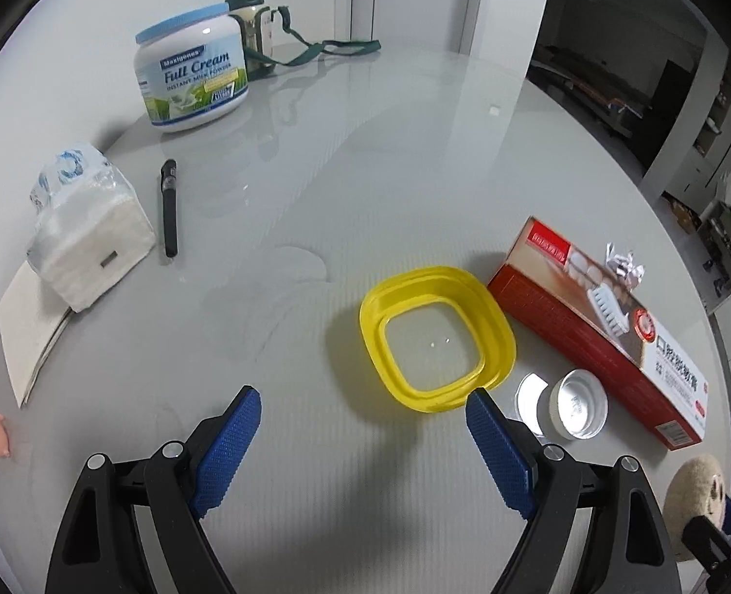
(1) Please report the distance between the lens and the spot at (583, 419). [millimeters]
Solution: 126 mm, roughly.
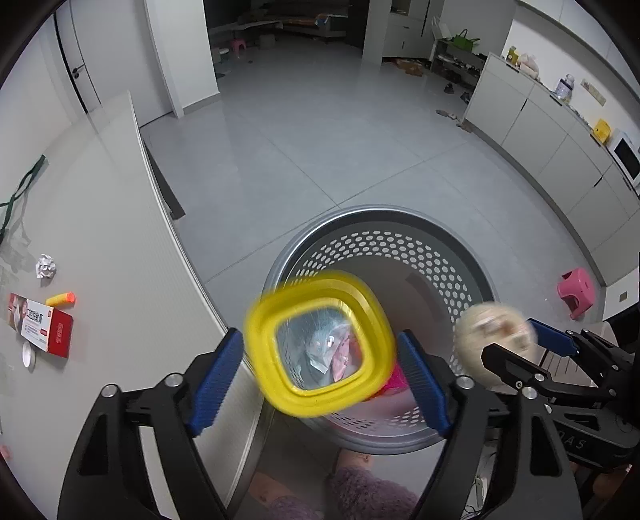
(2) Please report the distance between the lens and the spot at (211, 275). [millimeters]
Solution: 991 mm, roughly.
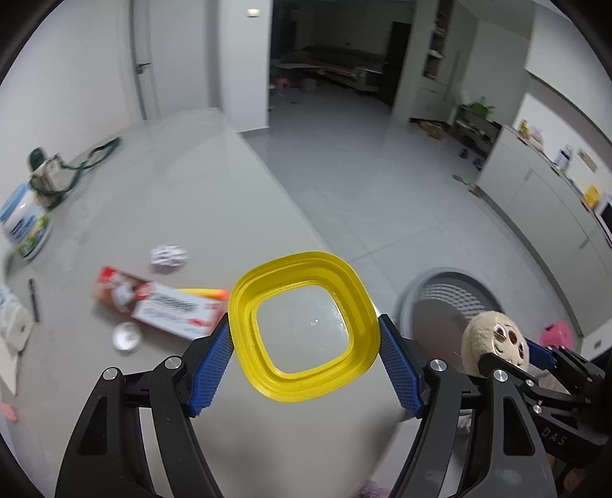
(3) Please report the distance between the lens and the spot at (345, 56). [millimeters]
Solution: 3699 mm, roughly.
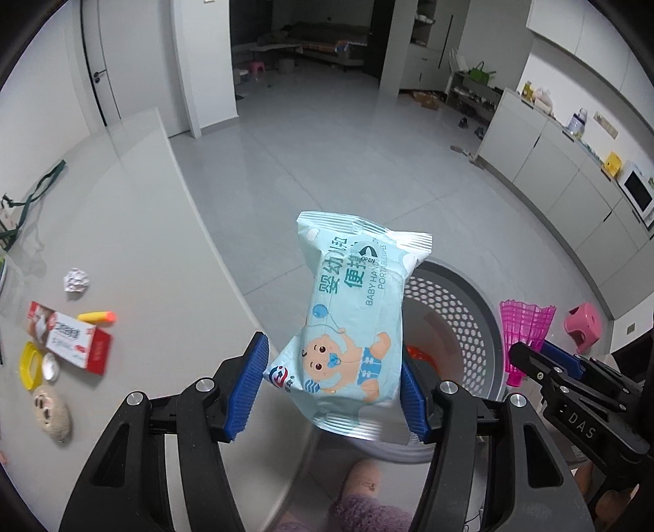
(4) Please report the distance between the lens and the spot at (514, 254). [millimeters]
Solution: 1321 mm, roughly.
